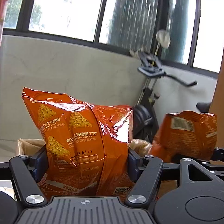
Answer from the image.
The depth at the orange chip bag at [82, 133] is 12 cm.
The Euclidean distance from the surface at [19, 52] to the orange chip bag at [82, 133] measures 148 cm.
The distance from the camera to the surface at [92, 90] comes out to 166 cm.
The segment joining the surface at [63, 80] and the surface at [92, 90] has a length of 30 cm.
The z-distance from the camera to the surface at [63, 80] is 151 cm.
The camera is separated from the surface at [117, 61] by 166 cm.
